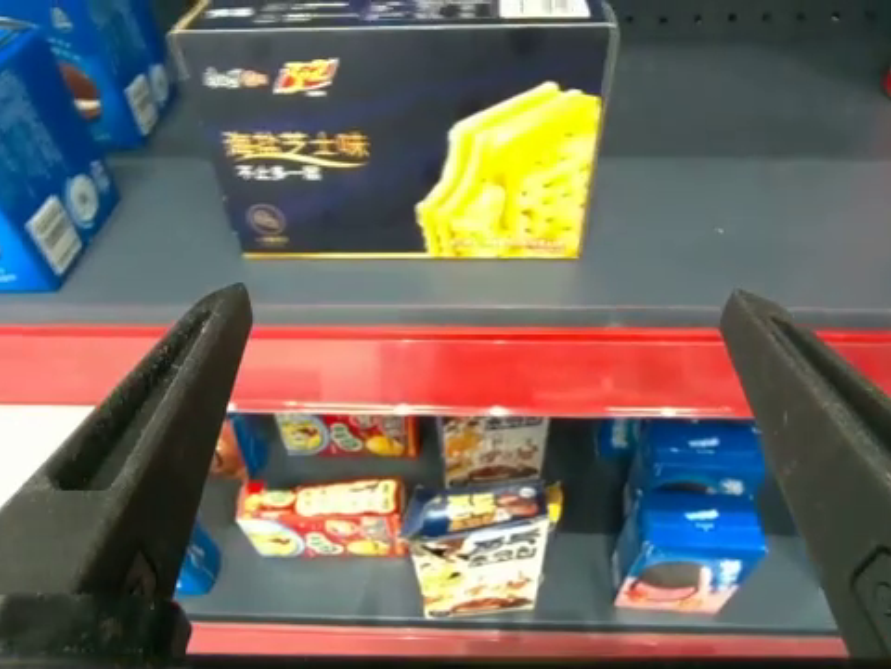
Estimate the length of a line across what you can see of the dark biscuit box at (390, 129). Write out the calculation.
Physical span ≈ 15.7 cm
Edges: (206, 129), (600, 129)
Span in pixels = 600 - 206 = 394 px
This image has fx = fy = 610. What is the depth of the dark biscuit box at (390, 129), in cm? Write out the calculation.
Distance = focal length * physical span / span in pixels = 610 * 15.7 / 394 = 24.3 cm
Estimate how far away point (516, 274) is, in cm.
27.4
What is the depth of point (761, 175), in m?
0.323
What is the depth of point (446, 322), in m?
0.262
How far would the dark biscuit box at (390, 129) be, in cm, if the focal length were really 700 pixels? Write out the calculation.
Distance = focal length * physical span / span in pixels = 700 * 15.7 / 394 = 27.9 cm
